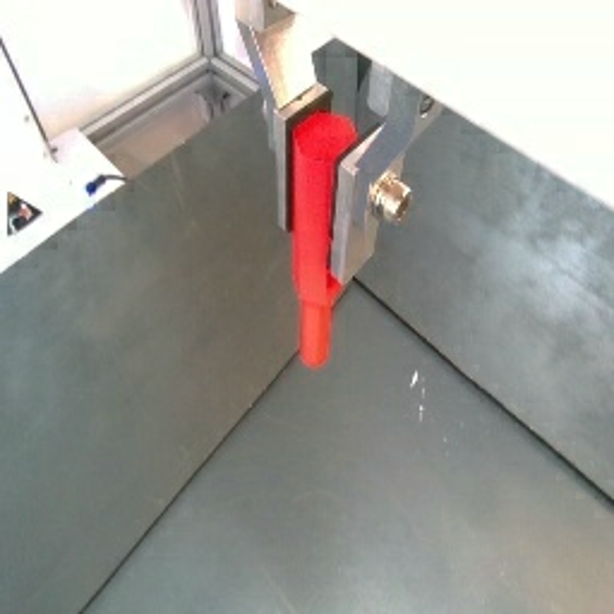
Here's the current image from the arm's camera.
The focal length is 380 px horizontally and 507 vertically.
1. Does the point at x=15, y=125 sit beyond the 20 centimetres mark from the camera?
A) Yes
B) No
A
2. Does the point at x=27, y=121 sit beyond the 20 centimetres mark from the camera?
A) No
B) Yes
B
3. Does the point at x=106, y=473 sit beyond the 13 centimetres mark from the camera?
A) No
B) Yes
B
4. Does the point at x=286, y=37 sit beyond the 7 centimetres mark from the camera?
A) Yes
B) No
A
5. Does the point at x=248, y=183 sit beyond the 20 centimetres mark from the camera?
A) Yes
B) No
A
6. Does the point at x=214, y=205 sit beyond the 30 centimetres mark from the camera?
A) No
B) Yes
B
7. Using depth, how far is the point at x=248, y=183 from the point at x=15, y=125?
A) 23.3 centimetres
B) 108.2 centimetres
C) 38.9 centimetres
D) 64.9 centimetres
A
